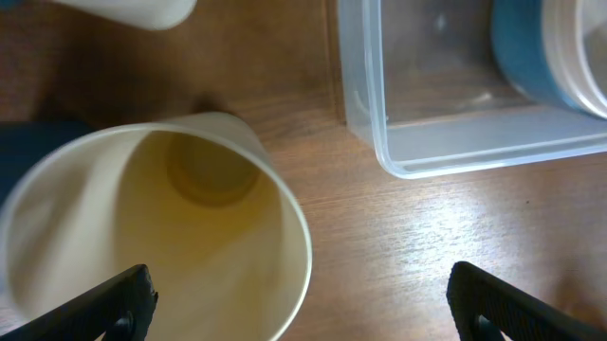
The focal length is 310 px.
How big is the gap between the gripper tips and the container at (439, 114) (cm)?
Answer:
approx 23.4 centimeters
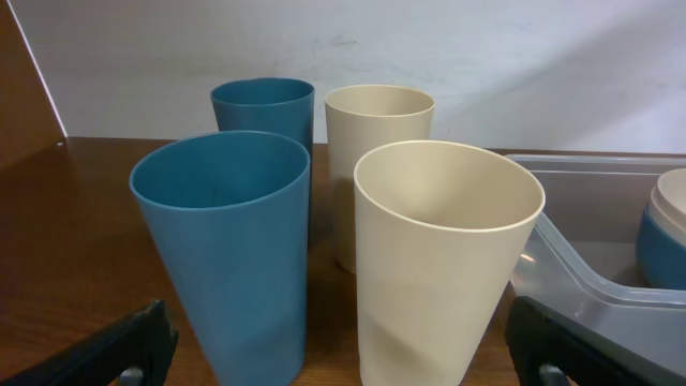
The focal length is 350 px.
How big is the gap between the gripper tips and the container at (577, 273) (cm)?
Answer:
approx 19.6 centimeters
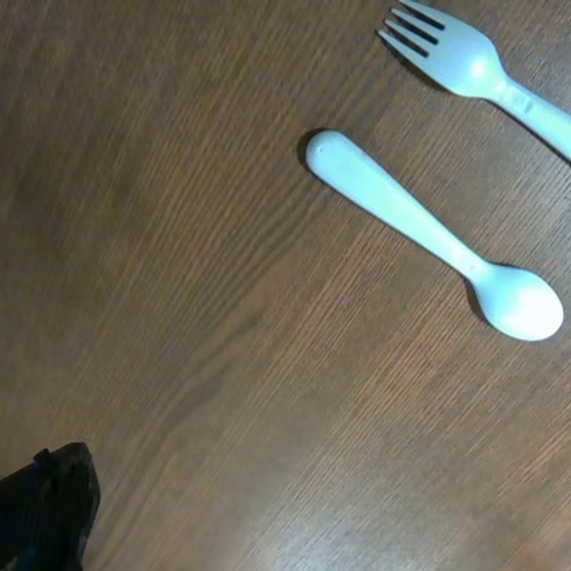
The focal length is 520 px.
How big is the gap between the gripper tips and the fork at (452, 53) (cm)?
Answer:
approx 18.6 centimeters
